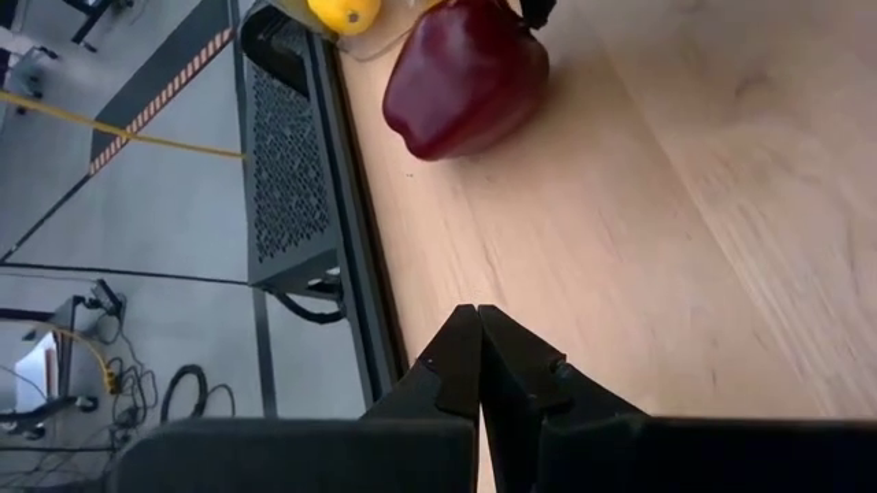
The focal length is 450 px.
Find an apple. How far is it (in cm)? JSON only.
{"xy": [466, 76], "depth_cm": 20.0}
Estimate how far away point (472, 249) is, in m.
0.238
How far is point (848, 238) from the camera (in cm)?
15.7
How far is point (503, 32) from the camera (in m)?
0.199
